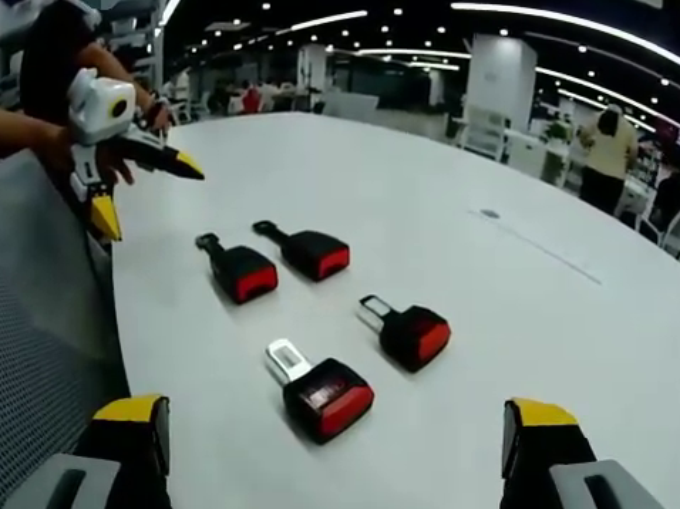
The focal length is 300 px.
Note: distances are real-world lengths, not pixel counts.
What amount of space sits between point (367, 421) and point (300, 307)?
0.13 meters

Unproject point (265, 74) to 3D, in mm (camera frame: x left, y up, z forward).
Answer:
(1587, 3935, 5607)

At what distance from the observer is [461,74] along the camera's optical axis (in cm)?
477.8

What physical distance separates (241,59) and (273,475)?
711.3 centimetres

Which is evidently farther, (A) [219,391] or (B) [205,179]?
(B) [205,179]

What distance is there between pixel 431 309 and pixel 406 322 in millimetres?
72

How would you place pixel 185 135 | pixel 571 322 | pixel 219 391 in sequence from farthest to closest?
pixel 185 135
pixel 571 322
pixel 219 391

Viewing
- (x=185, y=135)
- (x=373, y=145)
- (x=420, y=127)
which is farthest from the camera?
(x=420, y=127)

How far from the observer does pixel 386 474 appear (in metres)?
0.16

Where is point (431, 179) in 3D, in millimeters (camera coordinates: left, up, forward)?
(-220, 178, 685)

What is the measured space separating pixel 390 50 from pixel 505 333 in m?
6.52

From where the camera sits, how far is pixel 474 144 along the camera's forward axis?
2.53m

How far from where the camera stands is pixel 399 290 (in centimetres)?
32.9

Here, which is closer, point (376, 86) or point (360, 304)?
point (360, 304)

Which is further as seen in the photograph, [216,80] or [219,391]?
[216,80]

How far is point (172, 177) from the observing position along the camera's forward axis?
0.62 m

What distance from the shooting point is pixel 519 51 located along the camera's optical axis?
3678mm

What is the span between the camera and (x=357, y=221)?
1.535 ft

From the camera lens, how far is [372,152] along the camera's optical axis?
0.86 meters

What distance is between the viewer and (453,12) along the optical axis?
12.740 ft

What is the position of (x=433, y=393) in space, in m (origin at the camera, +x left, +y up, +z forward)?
(-0.076, -0.112, 0.218)

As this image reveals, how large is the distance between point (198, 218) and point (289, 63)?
661.7cm

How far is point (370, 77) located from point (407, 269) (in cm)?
631.1
